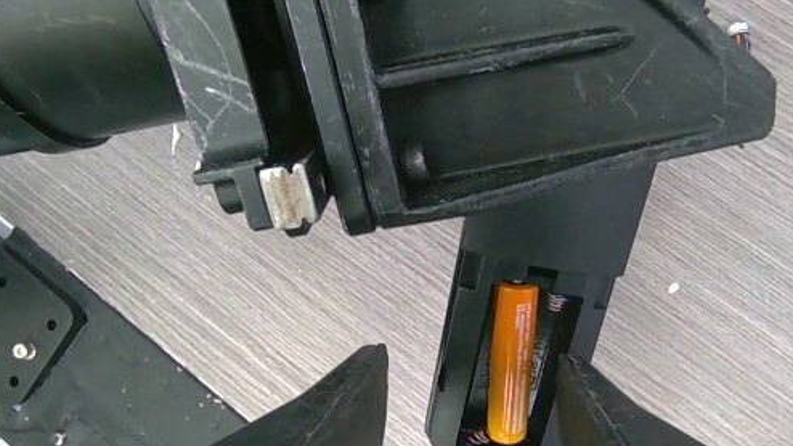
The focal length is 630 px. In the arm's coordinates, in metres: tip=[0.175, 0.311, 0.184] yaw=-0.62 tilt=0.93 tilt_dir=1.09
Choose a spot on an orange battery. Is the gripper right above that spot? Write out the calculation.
Orange battery: at (512, 352)
Going straight down, the gripper lands at: (469, 367)
Gap right in the picture: about 0.011 m
Gap up in the picture: about 0.004 m
Picture right, in the arm's axes = (cos(yaw), sin(yaw)) = (cos(-0.62), sin(-0.62)) = (0.814, -0.581)
Picture up, in the arm's axes = (-sin(yaw), cos(yaw)) = (0.581, 0.814)
Move = gap right * picture right + gap up * picture up = 0.011 * (0.814, -0.581) + 0.004 * (0.581, 0.814) = (0.011, -0.003) m
New position = tip + move = (0.175, 0.311) + (0.011, -0.003) = (0.186, 0.308) m
Length of the move = sqrt(0.011^2 + (-0.003)^2) = 0.011 m
Lined up (within 0.02 m)? 0.011 < 0.02, so yes
